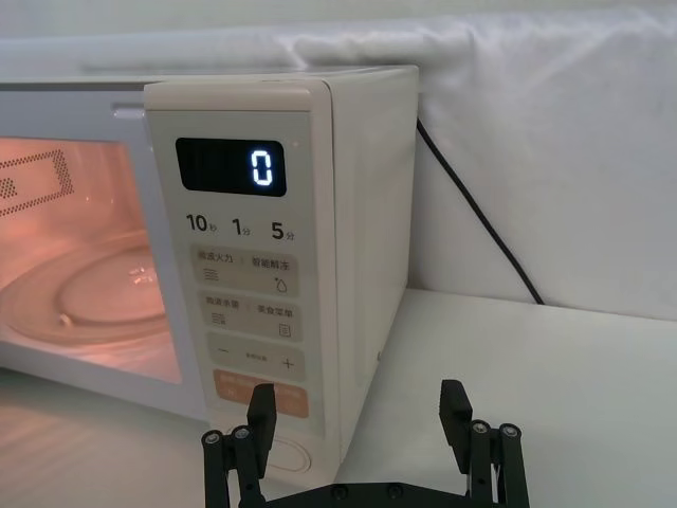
[request] Depth to the spot at (36, 451), please. Measure in cm. Just the number.
[reply] 31.1
[request] Estimate how far from the lens the button @ (285, 457) is. Measure in cm. Just the number.
[reply] 25.5
[request] So how far is the spot at (162, 333) from the button @ (285, 457), in cm? Just the number.
[reply] 15.9
[request] Which one is more in the foreground, the spot at (162, 333) or the spot at (138, 377)?
[reply] spot at (138, 377)
[request] The spot at (389, 16) or the spot at (526, 423), farther from camera?
[reply] spot at (389, 16)
